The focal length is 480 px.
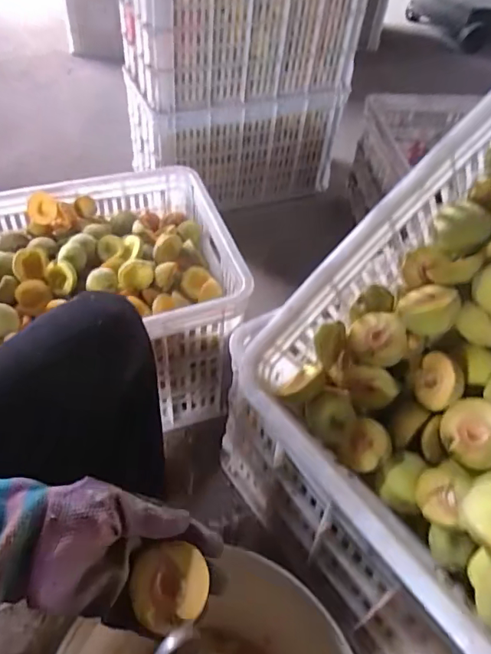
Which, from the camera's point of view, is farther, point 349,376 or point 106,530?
point 349,376

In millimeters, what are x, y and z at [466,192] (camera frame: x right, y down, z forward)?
(232, -146, 523)

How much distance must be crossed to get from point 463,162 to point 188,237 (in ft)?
1.48

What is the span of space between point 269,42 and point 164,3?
0.27 metres

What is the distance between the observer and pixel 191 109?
3.506 feet

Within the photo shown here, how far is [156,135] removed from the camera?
1086mm

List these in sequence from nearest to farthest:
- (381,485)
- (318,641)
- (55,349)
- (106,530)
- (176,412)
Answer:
(106,530)
(55,349)
(381,485)
(318,641)
(176,412)

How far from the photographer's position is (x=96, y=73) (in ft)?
7.25

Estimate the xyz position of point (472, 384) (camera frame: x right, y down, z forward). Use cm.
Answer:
(21.3, 5.0, 49.1)

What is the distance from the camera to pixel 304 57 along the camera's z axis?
1.09 meters

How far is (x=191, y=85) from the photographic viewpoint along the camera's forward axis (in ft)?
3.46

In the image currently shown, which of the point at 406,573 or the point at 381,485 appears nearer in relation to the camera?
the point at 406,573

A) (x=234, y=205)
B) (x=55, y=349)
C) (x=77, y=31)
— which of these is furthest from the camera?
(x=77, y=31)

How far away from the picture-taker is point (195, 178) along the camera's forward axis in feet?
2.84

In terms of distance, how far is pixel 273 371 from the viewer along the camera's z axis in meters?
0.51

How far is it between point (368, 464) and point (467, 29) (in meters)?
2.60

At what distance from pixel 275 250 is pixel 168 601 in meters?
1.12

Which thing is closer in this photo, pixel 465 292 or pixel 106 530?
pixel 106 530

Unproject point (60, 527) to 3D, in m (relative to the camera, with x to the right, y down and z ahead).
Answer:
(-0.121, 0.128, 0.312)

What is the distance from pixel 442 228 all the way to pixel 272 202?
88.2 cm

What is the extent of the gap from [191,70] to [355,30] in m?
0.39

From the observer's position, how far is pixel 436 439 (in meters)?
0.48

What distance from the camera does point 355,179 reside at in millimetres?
1271
